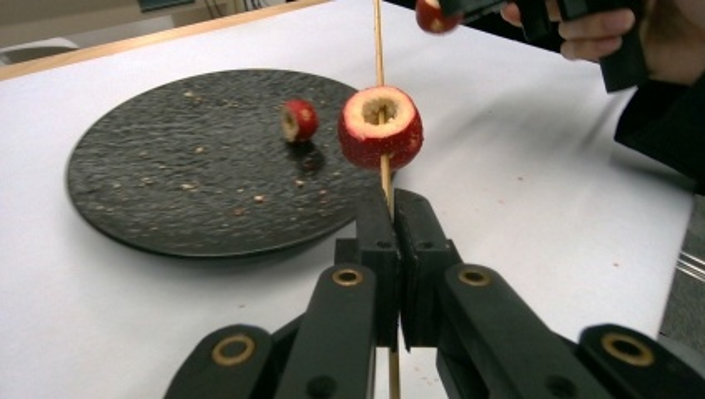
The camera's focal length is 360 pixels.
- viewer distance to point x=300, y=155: 25.3 centimeters
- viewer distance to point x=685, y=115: 23.4 centimeters
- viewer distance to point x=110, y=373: 15.1 centimeters
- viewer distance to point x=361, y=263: 7.8 centimeters
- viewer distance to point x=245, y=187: 22.5 centimeters
